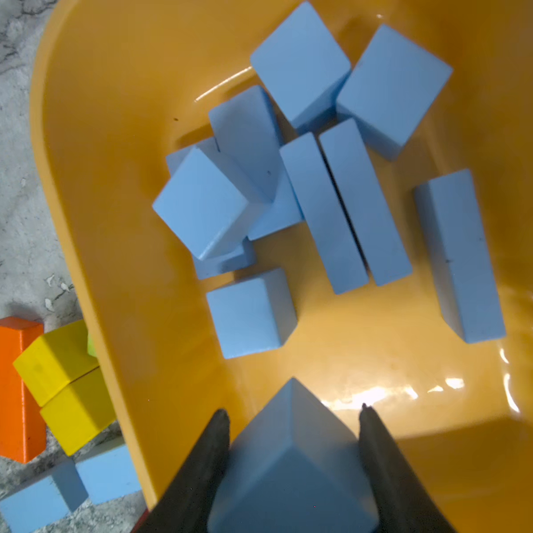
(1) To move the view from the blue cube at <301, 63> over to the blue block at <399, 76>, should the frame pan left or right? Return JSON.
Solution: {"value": "right"}
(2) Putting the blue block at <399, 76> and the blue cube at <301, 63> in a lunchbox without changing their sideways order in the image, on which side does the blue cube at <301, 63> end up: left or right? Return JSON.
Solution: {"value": "left"}
